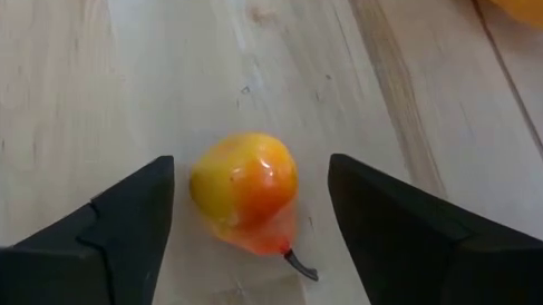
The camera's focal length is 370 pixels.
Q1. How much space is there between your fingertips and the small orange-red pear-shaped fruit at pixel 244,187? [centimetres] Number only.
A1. 1.8

